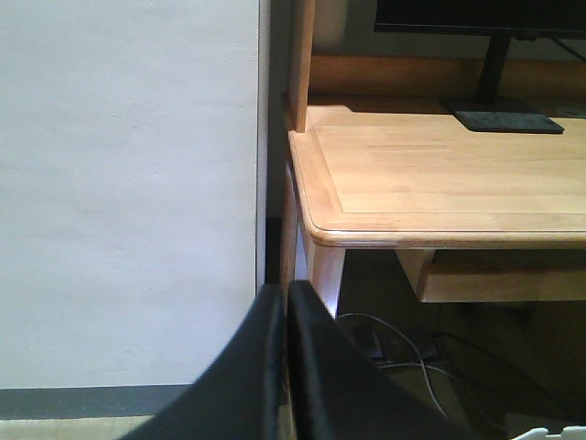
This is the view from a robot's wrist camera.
Input: what's the real distance point 89,225 to point 322,368
(Unit: cm) Round it. Answer in JSON.
Output: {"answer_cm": 82}
Input: what's the real distance point 377,150 to point 232,401
(Unit: cm) Round it. Answer in JSON.
Output: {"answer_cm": 67}
Input: what's the real distance point 357,99 to point 31,250
(Unit: cm) Round it. Answer in JSON.
Output: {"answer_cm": 69}
Input: distance from camera to point 482,121, in cm? Round it. Answer in JSON.
Output: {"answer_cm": 82}
Input: Depth difference? point 357,99 vs. point 377,150. (Unit: cm) Round it. Answer in JSON.
Output: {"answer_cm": 23}
